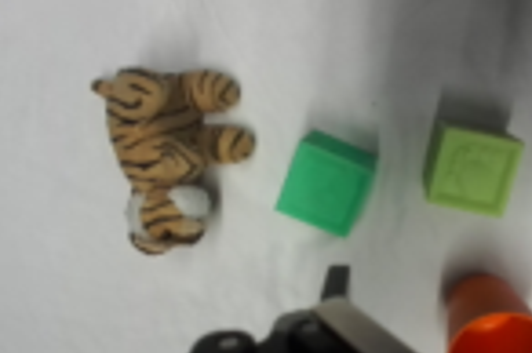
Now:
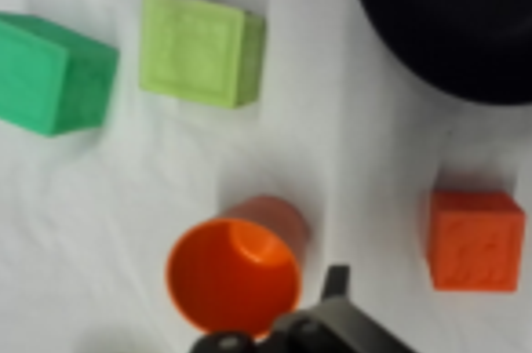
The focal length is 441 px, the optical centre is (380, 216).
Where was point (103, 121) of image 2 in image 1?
[360, 215]
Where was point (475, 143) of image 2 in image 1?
out of view
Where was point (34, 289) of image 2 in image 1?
hidden
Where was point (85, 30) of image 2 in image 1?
[352, 141]
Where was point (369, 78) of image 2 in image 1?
out of view
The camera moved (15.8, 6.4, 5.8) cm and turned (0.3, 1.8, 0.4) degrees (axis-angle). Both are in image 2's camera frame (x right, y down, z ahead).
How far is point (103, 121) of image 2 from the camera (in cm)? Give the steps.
Match in image 1: (360, 215)
Lens distortion: small
Corrected for the turn = (360, 215) rotated by (-0.3, -1.8, -0.4) degrees = (346, 217)
Shift in x = 346 − 103 = 243 px
Pixels from centre = 346 − 380 = -34 px
Depth = (focal length × move right − pixels from centre × move ahead) ÷ shift = (441 × 15.8 − (-34) × 5.8) ÷ 243 = (6967.8 − (-197.2)) ÷ 243 = 7165 ÷ 243 = 29.5 cm
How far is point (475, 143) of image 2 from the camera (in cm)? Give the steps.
Match in image 1: out of view, so can't triangulate
Estimated depth ≈ 30.6 cm
